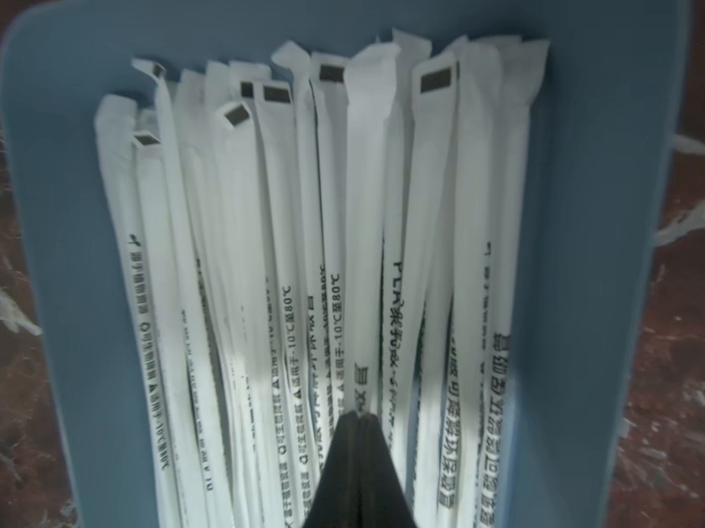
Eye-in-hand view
<question>What's the camera's distance to the surface at 29,288, in centimeters?</question>
<answer>18.1</answer>
<question>Checking: how far is the surface at 29,288 from the surface at 50,153, in centimeters?</question>
<answer>11.7</answer>
<question>please estimate depth for the surface at 242,120
In centimeters, please.</question>
<answer>10.2</answer>
